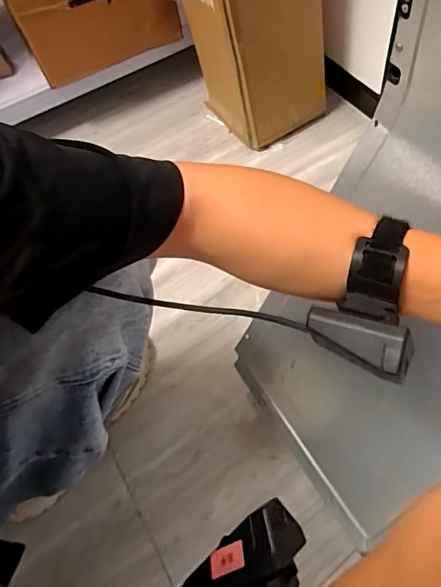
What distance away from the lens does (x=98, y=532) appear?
71.6cm

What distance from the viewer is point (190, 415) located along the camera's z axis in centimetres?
77.6

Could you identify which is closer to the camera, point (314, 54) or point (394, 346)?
point (394, 346)

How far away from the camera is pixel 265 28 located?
78.8cm

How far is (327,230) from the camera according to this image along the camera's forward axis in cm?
29.9

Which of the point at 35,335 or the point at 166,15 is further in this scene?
the point at 166,15

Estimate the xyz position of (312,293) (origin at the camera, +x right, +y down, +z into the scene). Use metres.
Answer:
(0.066, -0.004, 0.328)

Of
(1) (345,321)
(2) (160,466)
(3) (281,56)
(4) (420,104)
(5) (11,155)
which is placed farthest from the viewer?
(3) (281,56)

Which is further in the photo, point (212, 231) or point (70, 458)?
point (70, 458)

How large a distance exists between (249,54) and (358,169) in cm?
51.0

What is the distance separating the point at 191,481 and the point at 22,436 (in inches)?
13.58

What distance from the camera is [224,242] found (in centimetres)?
32.5

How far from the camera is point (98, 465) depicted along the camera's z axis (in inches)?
29.94

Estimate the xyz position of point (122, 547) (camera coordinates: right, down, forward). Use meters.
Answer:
(-0.120, 0.314, 0.709)

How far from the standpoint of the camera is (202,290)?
852 mm

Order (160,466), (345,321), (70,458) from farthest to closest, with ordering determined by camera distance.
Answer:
(160,466) > (70,458) > (345,321)

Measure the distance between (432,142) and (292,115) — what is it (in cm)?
60.1

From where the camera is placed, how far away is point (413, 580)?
225 millimetres

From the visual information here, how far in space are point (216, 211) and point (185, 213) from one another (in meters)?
0.02

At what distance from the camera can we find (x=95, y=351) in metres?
0.42

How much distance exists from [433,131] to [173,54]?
2.741 feet

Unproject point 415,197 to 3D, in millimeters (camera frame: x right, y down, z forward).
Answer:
(195, -98, 432)

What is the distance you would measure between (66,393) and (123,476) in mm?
359
